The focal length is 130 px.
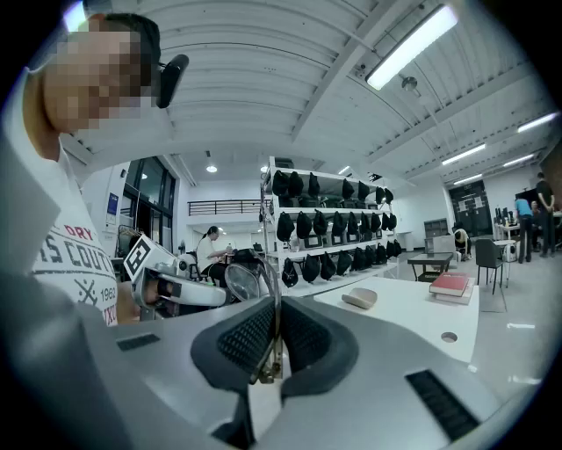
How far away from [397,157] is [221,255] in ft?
14.38

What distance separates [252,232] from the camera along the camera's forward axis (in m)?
5.88

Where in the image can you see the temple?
[274,330]

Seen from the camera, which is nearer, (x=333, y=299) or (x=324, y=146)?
(x=333, y=299)

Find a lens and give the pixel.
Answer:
(243,284)

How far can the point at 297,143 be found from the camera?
6.694 ft

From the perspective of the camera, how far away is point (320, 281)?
4.321ft

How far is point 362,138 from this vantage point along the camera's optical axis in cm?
205.0

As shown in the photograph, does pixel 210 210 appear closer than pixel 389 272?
No

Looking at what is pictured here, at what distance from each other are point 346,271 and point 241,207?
213.73 inches

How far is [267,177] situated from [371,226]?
1457 millimetres

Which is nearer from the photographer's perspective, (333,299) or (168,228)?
(333,299)

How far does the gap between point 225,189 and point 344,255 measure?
6215 mm

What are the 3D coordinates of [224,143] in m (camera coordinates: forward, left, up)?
(1.733, 0.866, 1.283)

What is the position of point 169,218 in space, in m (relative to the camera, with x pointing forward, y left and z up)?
(4.556, 4.673, 0.395)

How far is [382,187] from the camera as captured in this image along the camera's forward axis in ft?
5.63

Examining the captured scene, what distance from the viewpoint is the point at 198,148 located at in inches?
65.44

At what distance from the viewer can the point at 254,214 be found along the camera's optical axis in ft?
19.83

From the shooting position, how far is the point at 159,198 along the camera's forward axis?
3.90 metres
